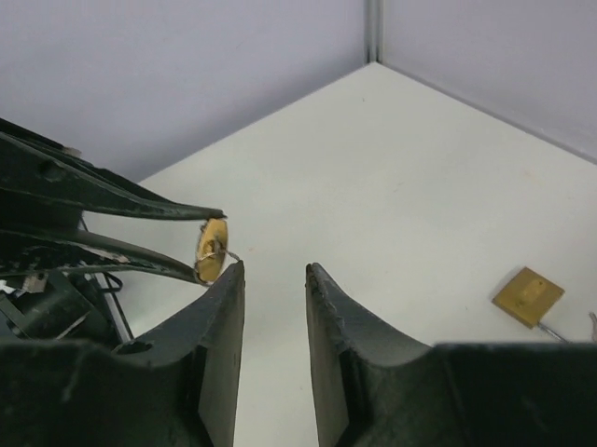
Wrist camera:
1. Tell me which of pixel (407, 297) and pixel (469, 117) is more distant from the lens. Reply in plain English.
That's pixel (469, 117).
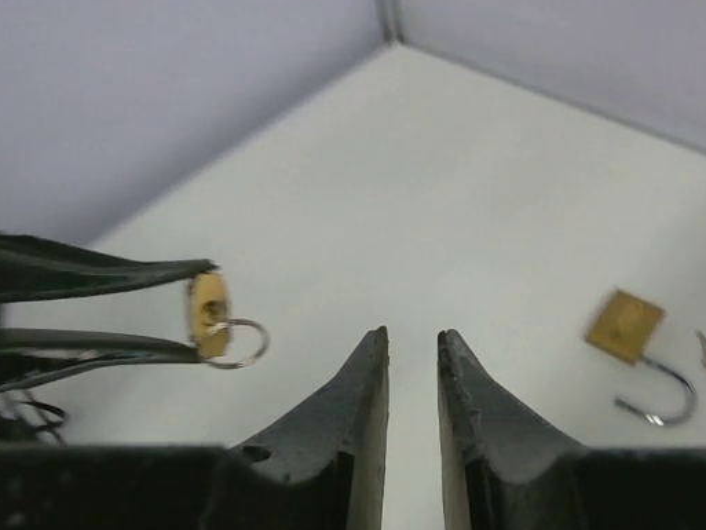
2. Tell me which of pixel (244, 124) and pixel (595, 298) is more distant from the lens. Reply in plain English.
That's pixel (244, 124).
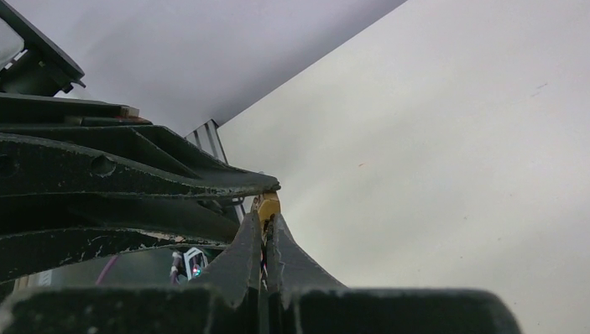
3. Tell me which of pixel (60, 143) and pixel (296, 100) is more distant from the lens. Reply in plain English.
That's pixel (296, 100).
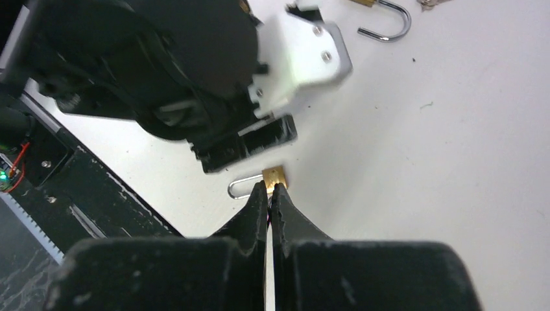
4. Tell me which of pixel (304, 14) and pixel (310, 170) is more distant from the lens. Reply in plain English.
That's pixel (310, 170).
